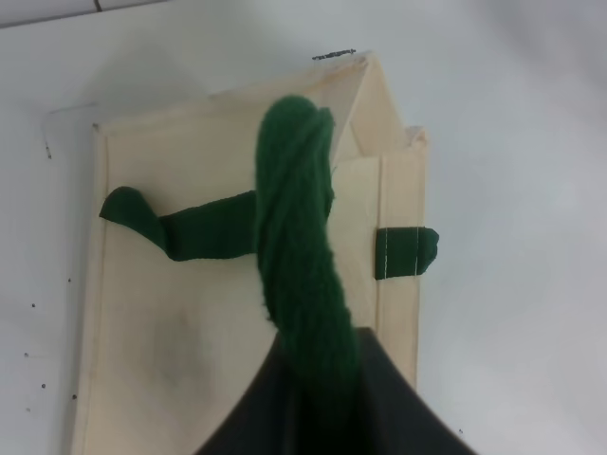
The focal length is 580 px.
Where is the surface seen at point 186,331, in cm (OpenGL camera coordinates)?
(-8.7, -8.0, -43.2)

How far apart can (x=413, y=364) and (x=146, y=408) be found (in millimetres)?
206

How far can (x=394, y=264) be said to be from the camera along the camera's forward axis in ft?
1.467

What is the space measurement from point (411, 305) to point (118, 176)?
257mm

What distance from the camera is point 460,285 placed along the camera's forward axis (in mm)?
469

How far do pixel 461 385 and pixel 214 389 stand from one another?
0.628 feet

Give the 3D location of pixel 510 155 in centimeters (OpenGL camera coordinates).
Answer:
(17.5, 5.8, -48.8)

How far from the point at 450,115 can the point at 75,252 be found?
0.330 meters

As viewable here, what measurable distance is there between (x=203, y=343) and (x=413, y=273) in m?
0.171

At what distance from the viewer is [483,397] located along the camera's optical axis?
454mm

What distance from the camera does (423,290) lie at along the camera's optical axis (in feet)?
1.533

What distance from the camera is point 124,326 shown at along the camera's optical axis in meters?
0.448

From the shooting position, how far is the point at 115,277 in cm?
45.6

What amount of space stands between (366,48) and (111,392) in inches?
13.81

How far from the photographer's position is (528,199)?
0.482m

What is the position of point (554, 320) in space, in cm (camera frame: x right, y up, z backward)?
(20.2, -7.7, -46.7)

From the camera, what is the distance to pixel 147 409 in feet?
1.420

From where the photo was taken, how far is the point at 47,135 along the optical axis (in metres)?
0.481
